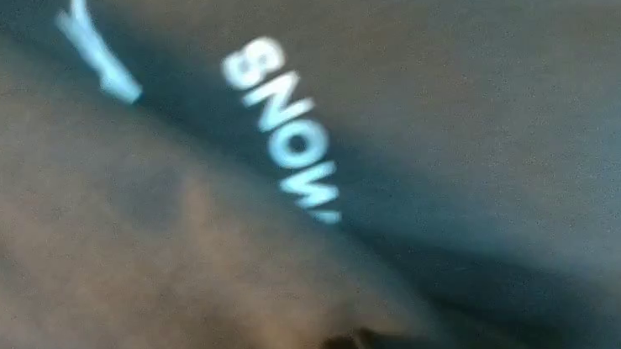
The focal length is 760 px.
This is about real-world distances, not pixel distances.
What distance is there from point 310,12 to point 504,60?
1.31 inches

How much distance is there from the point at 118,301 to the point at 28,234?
0.79 inches

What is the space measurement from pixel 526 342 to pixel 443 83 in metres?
0.051

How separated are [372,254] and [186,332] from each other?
37 millimetres

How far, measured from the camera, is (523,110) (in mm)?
133

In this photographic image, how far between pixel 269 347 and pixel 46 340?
1.65 inches

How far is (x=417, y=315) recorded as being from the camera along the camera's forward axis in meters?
0.133

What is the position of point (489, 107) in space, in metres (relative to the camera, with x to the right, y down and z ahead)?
(0.030, -0.011, 0.133)

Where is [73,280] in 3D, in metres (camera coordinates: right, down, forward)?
(-0.043, 0.019, 0.134)

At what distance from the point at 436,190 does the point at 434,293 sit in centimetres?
2.0

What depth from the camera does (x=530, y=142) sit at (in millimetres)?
135

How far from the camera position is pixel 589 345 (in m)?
0.145

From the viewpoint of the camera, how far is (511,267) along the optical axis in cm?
14.1

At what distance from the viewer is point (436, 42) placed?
130mm

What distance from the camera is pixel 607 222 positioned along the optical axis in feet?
0.455

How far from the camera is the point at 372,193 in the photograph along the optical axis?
0.450 feet

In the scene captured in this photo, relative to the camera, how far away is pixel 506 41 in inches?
5.12

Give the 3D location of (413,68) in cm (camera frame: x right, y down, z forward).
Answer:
(1.7, -1.8, 13.1)
